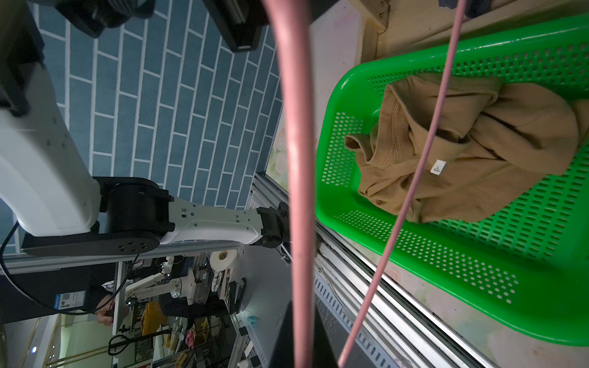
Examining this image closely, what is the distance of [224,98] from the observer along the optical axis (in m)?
0.633

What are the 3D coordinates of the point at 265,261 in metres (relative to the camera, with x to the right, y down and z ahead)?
(-0.104, 0.221, 0.694)

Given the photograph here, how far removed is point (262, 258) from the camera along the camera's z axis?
0.712m

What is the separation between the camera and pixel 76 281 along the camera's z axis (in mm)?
651

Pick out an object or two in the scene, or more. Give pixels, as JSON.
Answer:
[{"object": "pink hanger", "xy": [301, 191]}]

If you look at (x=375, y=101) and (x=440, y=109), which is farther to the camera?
(x=375, y=101)

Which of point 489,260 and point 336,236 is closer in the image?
point 489,260

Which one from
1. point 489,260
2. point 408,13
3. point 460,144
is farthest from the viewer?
point 408,13

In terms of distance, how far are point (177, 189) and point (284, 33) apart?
0.716 metres

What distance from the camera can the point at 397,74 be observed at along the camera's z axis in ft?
1.039

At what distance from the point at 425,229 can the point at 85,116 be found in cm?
73.8

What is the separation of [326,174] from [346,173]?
5.0cm

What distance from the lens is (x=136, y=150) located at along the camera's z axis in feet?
1.819

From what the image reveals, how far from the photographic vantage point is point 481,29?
278 mm

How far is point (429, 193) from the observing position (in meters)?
0.297

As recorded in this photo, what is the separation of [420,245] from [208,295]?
1473mm

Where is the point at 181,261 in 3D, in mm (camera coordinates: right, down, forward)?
(-655, 376, 1176)

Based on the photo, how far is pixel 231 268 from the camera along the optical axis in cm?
87.9
